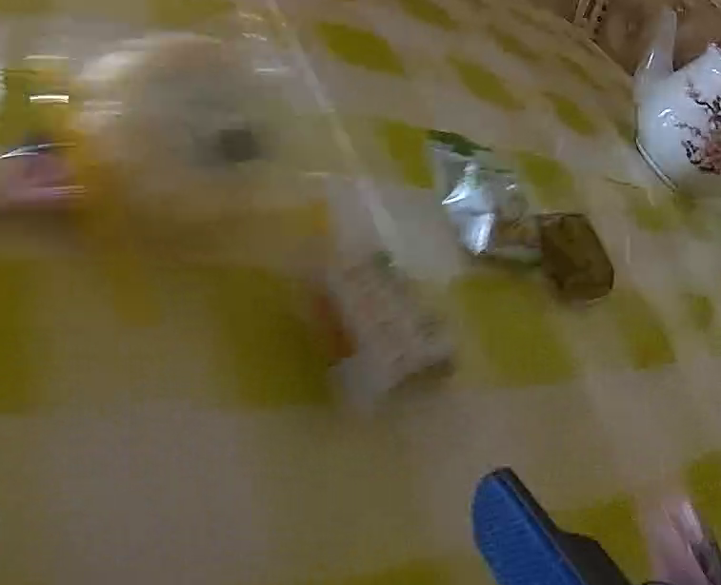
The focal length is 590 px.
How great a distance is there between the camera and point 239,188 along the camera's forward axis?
0.18m

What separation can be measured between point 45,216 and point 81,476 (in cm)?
9.3

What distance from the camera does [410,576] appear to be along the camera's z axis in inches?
6.41

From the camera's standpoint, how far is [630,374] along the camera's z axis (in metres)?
0.29

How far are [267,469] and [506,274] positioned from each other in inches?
6.49

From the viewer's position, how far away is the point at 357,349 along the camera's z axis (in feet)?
0.59

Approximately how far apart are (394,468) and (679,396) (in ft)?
0.70

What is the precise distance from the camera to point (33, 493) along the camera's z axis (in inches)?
4.92

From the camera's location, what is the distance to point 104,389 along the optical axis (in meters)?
0.15

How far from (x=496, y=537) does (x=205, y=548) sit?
7.6 cm

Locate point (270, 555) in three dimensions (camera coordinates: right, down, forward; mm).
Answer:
(-22, 72, 147)

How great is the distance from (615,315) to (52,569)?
30.0 centimetres

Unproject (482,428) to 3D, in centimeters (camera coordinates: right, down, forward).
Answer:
(4.7, 5.0, 21.3)

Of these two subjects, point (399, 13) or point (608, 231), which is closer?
point (608, 231)

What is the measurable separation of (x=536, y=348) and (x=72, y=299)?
0.19m

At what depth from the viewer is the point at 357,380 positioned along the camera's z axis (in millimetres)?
198

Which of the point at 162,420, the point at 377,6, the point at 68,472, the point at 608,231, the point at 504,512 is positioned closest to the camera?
the point at 504,512

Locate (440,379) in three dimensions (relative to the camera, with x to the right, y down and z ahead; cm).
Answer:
(3.0, 3.2, 21.7)

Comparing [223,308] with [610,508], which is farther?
[610,508]

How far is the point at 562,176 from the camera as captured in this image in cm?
39.1

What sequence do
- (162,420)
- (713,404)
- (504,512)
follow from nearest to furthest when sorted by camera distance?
(504,512) → (162,420) → (713,404)

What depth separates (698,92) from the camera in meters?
0.47

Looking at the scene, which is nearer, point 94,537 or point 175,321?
point 94,537
